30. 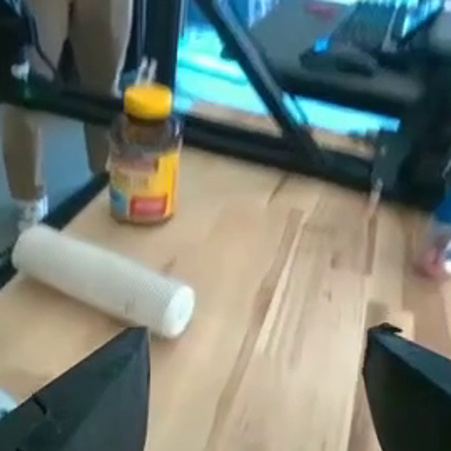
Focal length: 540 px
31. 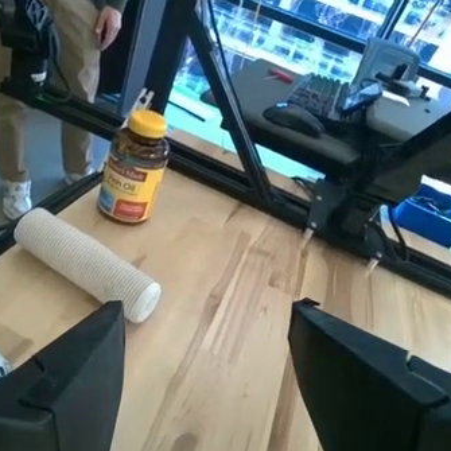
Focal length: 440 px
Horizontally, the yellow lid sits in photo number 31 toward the left.
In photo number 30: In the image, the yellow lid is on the left.
